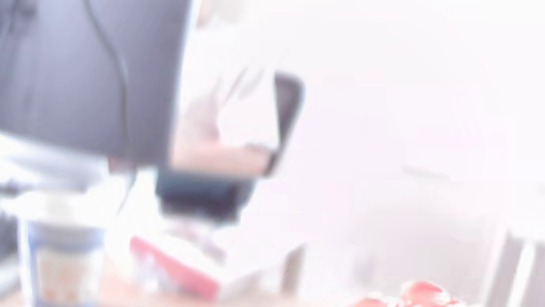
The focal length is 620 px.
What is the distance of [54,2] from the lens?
2.329 ft

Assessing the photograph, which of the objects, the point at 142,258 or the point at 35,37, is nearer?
the point at 142,258

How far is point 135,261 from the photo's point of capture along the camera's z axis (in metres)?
0.565

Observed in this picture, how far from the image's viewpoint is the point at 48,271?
0.420 m

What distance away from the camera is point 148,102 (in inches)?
27.59

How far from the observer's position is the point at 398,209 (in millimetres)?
1965

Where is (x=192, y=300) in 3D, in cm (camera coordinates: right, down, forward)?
(-7.7, 13.7, 55.9)

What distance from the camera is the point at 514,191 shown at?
178.3cm

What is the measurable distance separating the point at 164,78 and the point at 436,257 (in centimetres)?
144.3

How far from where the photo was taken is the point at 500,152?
180.7 cm

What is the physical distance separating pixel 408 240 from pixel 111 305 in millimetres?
1569

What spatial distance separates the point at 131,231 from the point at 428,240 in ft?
4.933

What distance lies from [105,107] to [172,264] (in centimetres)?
24.4

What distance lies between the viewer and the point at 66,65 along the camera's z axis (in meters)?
0.714

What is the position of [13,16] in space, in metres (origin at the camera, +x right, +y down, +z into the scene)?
(-0.358, -0.186, 0.729)

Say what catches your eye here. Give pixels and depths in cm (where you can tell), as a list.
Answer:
- dark monitor [64, 39]: 71.1 cm
- pale cup [60, 261]: 41.9 cm
- person [228, 102]
